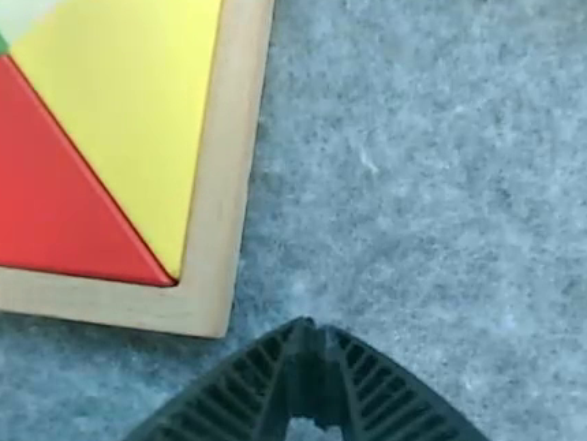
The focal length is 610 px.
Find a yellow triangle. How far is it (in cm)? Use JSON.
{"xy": [116, 60], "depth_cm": 13.9}
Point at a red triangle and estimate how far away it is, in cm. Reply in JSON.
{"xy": [2, 193], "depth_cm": 13.7}
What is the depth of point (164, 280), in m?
0.13
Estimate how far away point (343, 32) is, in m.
0.15
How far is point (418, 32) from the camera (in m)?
0.14
